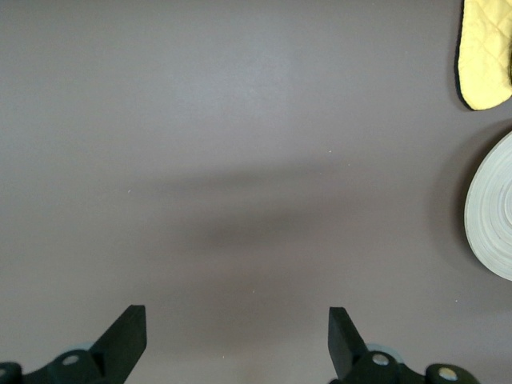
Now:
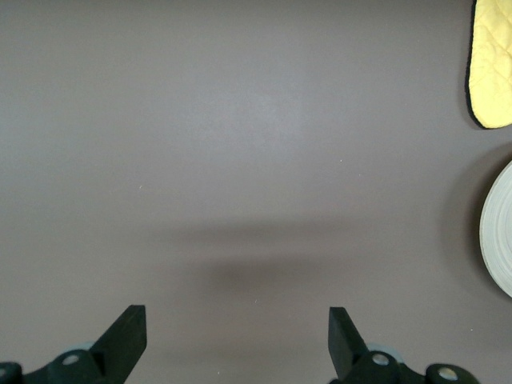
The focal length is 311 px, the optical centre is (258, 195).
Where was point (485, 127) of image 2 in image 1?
[473, 109]
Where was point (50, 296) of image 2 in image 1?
[49, 301]
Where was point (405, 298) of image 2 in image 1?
[394, 278]
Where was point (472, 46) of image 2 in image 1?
[462, 24]
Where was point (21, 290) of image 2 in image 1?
[20, 298]
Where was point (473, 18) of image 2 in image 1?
out of view
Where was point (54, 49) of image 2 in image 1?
[13, 48]
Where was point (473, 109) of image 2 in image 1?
[462, 91]
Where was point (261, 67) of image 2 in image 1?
[242, 58]
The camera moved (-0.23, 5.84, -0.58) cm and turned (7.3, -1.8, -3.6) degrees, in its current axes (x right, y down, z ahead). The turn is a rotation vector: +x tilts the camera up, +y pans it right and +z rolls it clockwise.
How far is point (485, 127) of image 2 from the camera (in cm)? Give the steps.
Same point in image 1: (473, 109)
Lens distortion: small
Without the rotation = (473, 109) rotated by (-7.3, 1.8, 3.6) degrees = (486, 163)
Parallax in y = 163 − 127 = 36 px
Pixels from centre = 163 − 195 = -32 px
Depth = (focal length × move down − pixels from centre × move ahead) ÷ parallax = (311 × 5.84 − (-32) × (-0.58)) ÷ 36 = (1816.24 − 18.56) ÷ 36 = 1797.68 ÷ 36 = 49.9 cm
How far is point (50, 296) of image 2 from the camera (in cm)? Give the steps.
Same point in image 1: (49, 301)
Lens distortion: small
Without the rotation = (49, 301) rotated by (-7.3, 1.8, 3.6) degrees = (45, 331)
Parallax in y = 331 − 296 = 35 px
Pixels from centre = 331 − 195 = 136 px
Depth = (focal length × move down − pixels from centre × move ahead) ÷ parallax = (311 × 5.84 − 136 × (-0.58)) ÷ 35 = (1816.24 − (-78.88)) ÷ 35 = 1895.12 ÷ 35 = 54.1 cm
